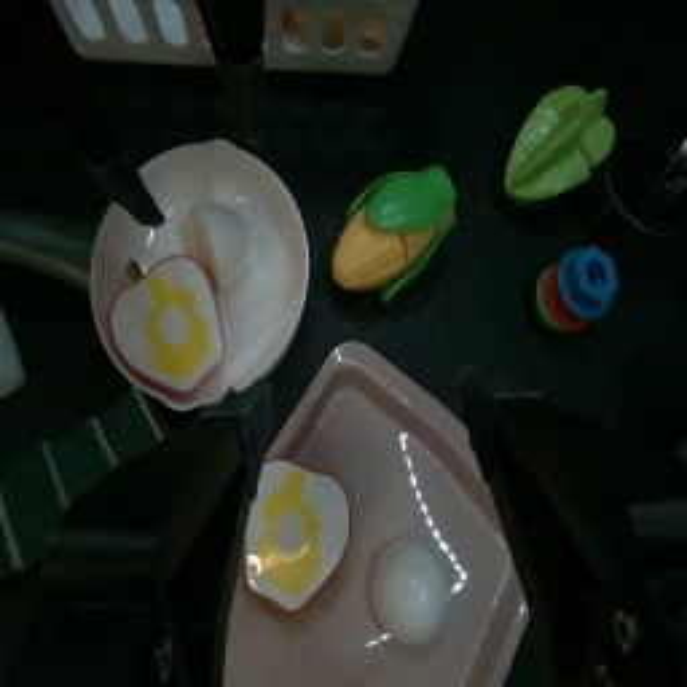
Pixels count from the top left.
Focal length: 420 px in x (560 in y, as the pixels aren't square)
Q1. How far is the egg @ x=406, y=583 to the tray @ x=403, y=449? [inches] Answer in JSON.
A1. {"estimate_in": 2}

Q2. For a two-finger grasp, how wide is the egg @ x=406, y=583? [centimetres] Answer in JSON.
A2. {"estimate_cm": 4}

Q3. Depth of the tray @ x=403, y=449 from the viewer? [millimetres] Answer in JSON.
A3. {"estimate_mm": 245}

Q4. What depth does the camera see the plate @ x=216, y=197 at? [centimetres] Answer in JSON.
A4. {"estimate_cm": 26}

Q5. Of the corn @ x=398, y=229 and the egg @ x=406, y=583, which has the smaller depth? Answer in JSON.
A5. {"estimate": "egg"}

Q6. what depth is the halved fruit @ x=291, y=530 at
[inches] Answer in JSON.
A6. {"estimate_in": 8}

